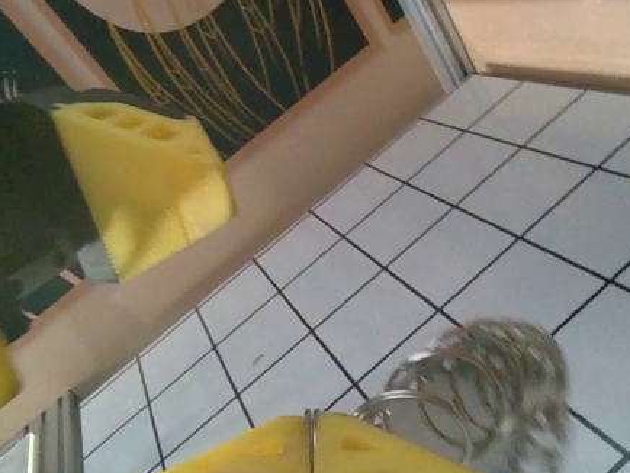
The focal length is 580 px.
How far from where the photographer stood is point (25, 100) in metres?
0.175

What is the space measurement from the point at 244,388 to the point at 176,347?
6.45 inches

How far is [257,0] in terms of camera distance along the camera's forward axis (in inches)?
28.60

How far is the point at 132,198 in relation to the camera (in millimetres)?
168

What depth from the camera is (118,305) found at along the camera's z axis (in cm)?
77.5

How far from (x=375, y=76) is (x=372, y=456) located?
0.792 m

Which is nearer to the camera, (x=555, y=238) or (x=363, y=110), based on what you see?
(x=555, y=238)

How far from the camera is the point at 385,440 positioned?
8.0 cm

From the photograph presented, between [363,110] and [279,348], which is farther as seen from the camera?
[363,110]

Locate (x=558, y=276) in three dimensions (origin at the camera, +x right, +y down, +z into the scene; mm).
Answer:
(200, 33, 475)

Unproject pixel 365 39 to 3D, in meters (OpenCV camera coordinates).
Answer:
(0.069, -0.273, 0.798)

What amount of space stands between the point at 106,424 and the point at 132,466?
4.01 inches

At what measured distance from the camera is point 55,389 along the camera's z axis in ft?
2.576

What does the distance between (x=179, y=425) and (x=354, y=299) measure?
22.9 cm

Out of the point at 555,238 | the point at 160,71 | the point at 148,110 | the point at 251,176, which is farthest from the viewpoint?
the point at 251,176

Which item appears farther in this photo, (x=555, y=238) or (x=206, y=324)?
(x=206, y=324)

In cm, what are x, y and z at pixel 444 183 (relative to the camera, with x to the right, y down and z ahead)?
(14.7, -6.0, 65.5)

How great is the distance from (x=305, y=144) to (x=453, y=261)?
33.2 cm

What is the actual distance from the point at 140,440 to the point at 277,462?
611mm

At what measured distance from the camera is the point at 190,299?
2.643 ft

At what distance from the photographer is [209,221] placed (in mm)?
159

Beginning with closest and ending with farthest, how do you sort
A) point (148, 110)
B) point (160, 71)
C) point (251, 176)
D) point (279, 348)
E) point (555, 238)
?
point (148, 110), point (555, 238), point (279, 348), point (160, 71), point (251, 176)

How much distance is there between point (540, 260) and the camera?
496mm
